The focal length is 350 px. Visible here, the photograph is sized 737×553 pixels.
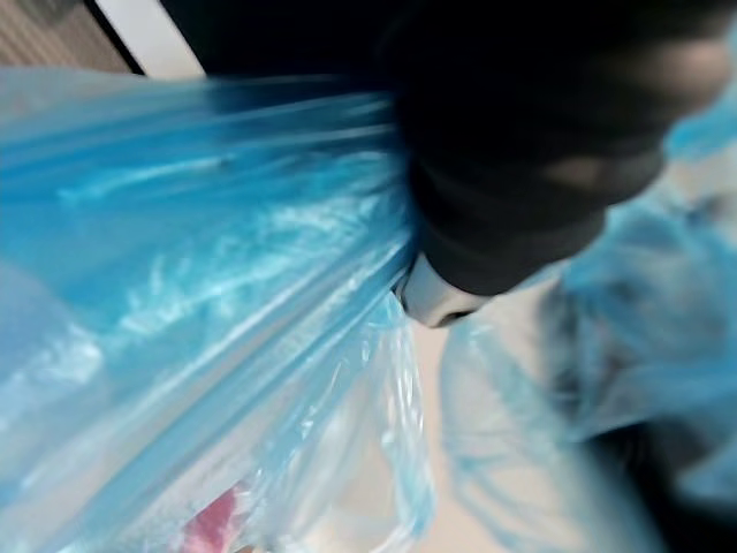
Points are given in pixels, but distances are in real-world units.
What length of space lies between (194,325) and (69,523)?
7.2 cm

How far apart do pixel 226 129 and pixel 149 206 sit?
3.3cm

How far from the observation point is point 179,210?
7.7 centimetres

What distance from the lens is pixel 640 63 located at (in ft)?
0.225

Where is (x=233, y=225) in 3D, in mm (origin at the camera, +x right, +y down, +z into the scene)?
(-39, -16, 92)

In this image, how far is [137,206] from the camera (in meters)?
0.069

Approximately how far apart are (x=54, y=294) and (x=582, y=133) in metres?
0.113

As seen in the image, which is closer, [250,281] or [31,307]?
[31,307]

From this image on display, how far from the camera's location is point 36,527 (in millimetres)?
87

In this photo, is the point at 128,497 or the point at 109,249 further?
the point at 128,497

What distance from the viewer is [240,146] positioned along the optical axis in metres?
0.101

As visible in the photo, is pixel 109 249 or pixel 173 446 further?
pixel 173 446

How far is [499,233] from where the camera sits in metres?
0.106

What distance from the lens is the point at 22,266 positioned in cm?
6.2

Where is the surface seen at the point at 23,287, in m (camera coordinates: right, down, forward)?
(-0.068, 0.001, 0.066)

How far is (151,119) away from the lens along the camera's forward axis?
73 mm

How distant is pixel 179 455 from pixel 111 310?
7.1 cm

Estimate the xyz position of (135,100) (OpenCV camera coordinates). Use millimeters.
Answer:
(-51, -39, 73)

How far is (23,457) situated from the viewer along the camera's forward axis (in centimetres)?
8.3

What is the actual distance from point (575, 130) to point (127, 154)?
94 mm
